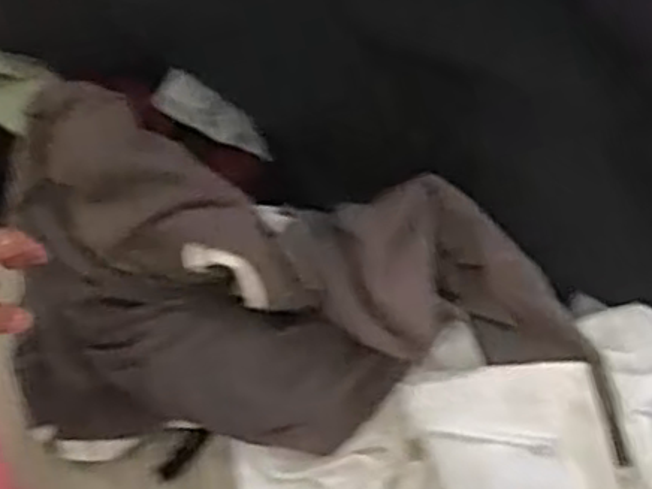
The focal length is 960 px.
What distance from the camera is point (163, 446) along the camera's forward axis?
2.991 ft

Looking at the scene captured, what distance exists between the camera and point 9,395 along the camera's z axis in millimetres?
974

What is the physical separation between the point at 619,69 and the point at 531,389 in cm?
28.8

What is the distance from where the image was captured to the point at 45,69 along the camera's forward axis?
0.945 metres

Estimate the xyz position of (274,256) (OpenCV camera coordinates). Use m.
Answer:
(-0.045, 0.010, 0.830)

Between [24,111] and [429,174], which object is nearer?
[429,174]

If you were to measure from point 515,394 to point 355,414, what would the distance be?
0.147 metres

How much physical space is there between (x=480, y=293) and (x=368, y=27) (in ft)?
0.883

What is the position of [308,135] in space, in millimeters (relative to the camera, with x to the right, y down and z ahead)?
(-16, -101, 884)

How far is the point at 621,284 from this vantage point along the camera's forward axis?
88.4cm

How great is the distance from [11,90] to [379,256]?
1.367 feet

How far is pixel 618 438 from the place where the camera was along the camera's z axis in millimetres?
893

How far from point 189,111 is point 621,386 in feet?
1.534

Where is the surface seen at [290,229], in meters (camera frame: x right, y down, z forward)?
(-0.031, -0.013, 0.842)

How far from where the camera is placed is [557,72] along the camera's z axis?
2.697 feet

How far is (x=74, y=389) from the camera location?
87.8cm

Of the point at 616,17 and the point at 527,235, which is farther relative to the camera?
the point at 527,235

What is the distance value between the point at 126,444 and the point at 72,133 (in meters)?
0.298

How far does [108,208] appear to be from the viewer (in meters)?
0.864

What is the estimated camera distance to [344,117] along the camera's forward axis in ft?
2.865
